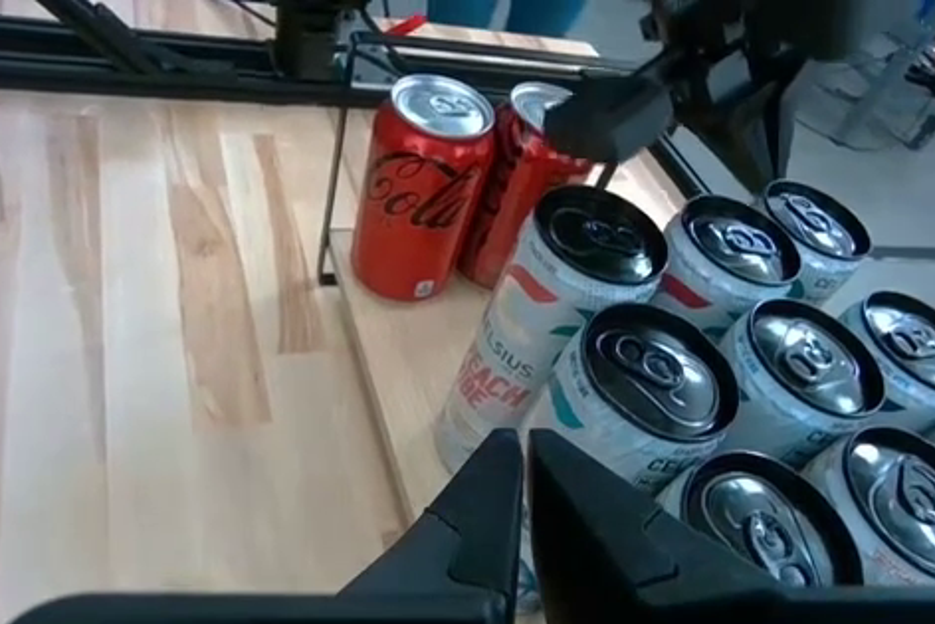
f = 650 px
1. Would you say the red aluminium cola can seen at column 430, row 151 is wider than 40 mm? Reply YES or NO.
YES
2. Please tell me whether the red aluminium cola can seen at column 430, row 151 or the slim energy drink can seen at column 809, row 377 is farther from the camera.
red aluminium cola can
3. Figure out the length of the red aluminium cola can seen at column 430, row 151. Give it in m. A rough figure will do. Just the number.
0.13
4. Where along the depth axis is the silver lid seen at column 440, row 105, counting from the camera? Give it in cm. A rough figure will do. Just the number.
33
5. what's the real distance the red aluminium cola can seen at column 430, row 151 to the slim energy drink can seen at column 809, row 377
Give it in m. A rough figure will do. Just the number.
0.20
